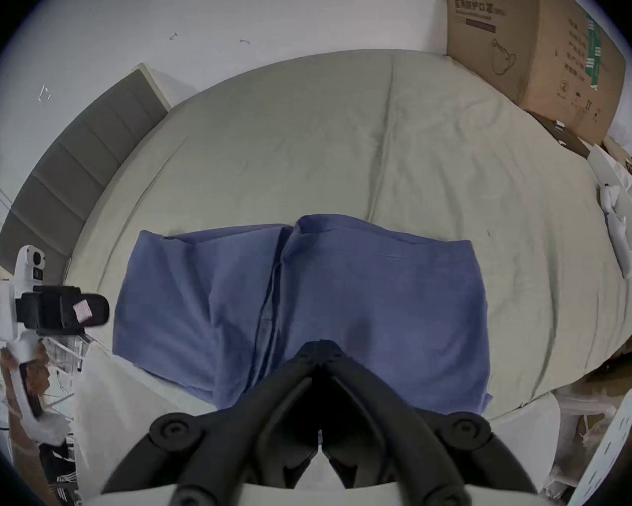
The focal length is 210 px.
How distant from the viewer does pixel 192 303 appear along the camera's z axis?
0.638 ft

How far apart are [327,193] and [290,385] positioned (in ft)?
0.669

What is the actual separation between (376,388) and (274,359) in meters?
0.116

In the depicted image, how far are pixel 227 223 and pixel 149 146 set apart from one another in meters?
0.664

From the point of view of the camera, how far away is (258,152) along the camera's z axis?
305 millimetres

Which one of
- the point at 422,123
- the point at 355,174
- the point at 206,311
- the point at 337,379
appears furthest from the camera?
the point at 422,123

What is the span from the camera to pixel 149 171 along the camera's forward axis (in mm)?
416

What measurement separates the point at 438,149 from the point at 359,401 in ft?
0.999

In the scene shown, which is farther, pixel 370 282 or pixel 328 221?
pixel 328 221

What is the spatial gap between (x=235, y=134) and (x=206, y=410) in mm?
448

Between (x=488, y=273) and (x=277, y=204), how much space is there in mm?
238

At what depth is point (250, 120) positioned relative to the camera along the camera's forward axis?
1.239 ft

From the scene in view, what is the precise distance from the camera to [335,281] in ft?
0.595

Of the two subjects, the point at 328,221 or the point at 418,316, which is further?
the point at 328,221

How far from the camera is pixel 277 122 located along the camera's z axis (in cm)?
34.5

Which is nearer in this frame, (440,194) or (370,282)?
(370,282)

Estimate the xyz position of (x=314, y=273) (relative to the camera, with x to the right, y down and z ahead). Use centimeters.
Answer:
(-0.1, 1.9, 18.8)

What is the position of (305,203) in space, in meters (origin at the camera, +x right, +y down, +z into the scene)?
(-0.012, -0.055, 0.233)

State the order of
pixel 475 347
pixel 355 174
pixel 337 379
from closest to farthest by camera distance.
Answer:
pixel 337 379, pixel 475 347, pixel 355 174

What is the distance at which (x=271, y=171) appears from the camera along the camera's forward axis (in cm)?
27.4

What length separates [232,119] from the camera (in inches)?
16.02

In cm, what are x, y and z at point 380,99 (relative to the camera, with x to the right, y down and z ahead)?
(12.4, -29.9, 32.7)
